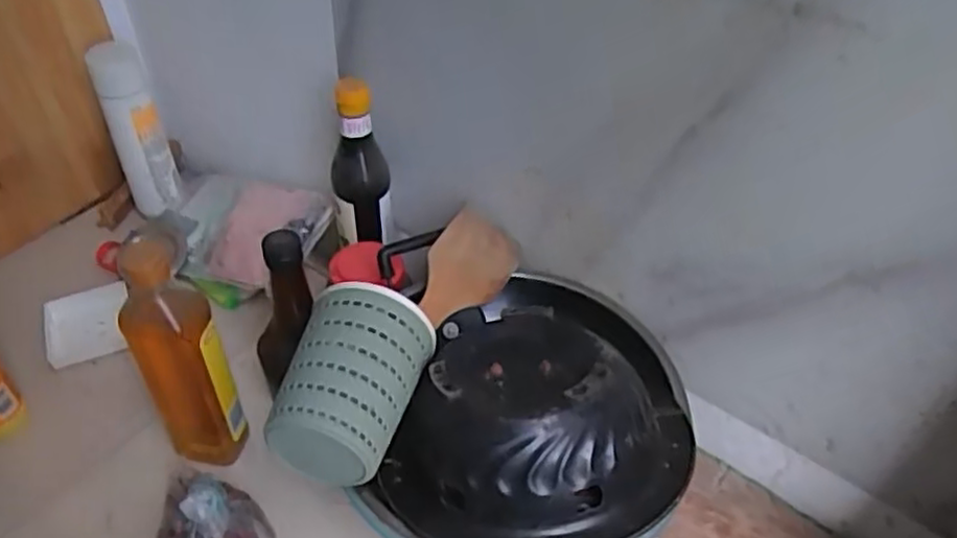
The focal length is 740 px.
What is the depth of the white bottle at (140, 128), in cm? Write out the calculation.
Edge pixels: (104, 40), (163, 214)
Physical size ≈ 21.4 cm
Apparent size = √((163 - 104)² + (214 - 40)²) = 184 px
Depth = focal length × physical size / apparent size = 740 × 21.4 / 184 = 86.1 cm
